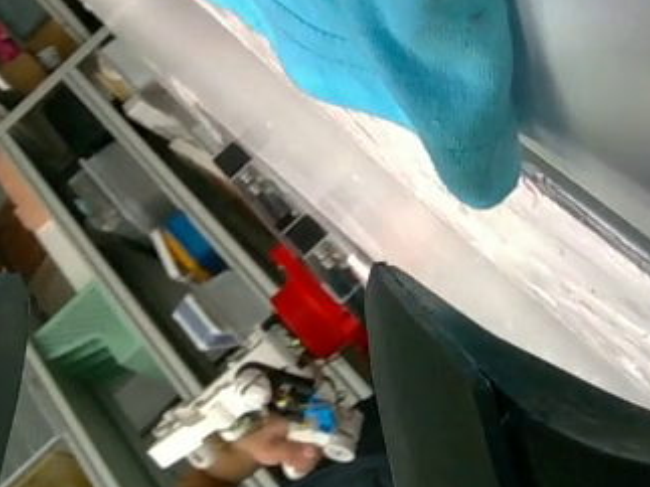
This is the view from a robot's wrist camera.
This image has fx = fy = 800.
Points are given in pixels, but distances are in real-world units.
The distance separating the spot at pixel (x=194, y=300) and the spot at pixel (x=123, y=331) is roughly 0.325 m.
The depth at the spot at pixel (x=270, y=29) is 0.175 m.
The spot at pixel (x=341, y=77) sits 0.163 m from the camera.
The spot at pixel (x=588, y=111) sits 0.126 m from the camera.
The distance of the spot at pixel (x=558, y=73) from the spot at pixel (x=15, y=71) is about 2.958 m.
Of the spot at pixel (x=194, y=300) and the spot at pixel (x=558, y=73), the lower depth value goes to the spot at pixel (x=558, y=73).
